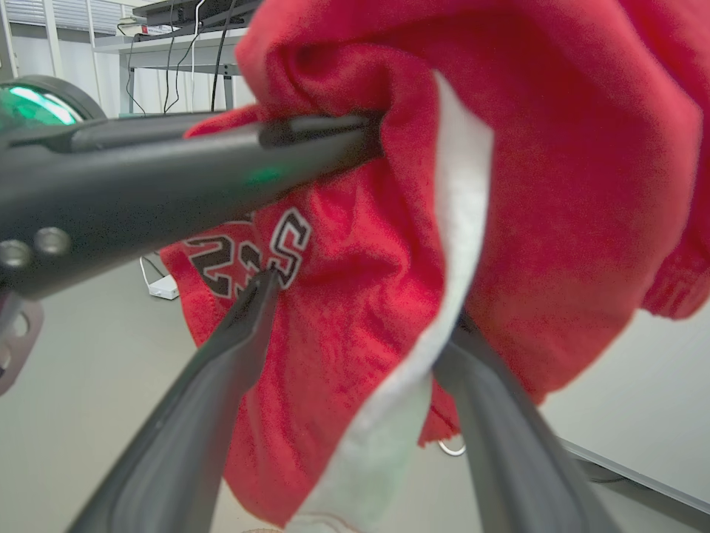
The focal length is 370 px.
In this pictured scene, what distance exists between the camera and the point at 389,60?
0.252ft

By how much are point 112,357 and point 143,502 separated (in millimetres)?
1043

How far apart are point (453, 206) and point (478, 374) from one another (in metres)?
0.036

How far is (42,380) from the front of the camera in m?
0.808

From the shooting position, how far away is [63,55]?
1648 mm

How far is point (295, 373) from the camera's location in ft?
0.350

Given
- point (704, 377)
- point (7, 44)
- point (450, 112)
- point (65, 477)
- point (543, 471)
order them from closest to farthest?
point (543, 471) → point (450, 112) → point (704, 377) → point (65, 477) → point (7, 44)

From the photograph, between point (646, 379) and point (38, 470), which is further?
point (38, 470)

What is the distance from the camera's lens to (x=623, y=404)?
1.898 ft

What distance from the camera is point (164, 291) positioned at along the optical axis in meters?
1.148

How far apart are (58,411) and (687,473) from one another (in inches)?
45.84

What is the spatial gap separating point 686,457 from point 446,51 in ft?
2.523

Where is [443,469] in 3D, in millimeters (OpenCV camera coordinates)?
(165, 382, 678)

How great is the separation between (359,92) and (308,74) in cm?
1.3

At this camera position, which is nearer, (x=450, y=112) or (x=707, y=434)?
(x=450, y=112)

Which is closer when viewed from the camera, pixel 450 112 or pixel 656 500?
pixel 450 112

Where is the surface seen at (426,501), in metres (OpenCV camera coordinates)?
(0.122, 0.404, 0.618)

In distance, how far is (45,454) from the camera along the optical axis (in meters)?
0.642

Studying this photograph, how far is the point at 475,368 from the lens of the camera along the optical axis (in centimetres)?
7.5

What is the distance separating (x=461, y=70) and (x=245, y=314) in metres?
0.075

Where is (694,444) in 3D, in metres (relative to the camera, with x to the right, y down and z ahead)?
(0.522, 0.274, 0.536)

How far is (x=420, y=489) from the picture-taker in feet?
2.090

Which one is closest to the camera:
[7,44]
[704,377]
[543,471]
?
[543,471]
